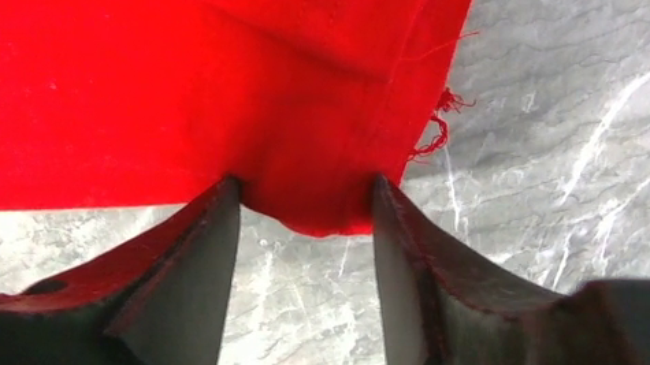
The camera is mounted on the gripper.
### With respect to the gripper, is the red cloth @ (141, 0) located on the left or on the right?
left

